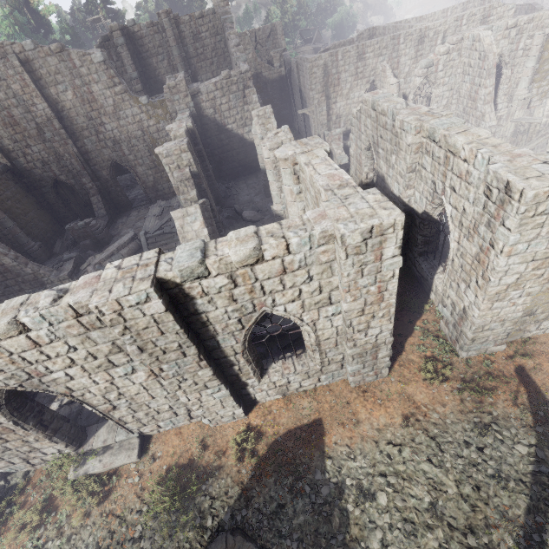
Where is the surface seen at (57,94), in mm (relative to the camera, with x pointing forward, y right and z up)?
(18837, -14723, 12251)

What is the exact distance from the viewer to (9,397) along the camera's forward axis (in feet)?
24.1

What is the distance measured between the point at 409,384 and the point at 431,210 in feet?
19.7

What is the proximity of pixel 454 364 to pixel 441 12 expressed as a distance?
38.0 metres

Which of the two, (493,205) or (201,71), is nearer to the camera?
(493,205)

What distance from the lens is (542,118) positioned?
57.4 ft

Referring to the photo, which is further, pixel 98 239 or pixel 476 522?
pixel 98 239

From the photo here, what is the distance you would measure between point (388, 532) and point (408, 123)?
38.0ft

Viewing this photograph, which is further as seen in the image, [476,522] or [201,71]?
[201,71]

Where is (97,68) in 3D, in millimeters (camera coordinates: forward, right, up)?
(18422, -11745, 13646)

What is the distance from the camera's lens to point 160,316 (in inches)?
227

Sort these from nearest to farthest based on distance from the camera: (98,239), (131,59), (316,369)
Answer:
(316,369), (98,239), (131,59)

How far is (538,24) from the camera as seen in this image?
19.3 metres

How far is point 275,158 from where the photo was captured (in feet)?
46.0

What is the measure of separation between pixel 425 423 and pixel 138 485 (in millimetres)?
8931

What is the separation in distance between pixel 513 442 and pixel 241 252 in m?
8.65

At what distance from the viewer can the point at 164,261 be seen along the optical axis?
5848mm

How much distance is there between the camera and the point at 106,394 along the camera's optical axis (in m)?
7.78

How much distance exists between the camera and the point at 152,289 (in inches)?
209

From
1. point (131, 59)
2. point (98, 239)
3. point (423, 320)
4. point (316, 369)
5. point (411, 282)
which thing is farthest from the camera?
point (131, 59)

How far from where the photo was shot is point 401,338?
10.3m

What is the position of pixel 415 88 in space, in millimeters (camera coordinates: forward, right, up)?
(21116, 10735, 14098)

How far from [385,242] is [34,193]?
27813 millimetres
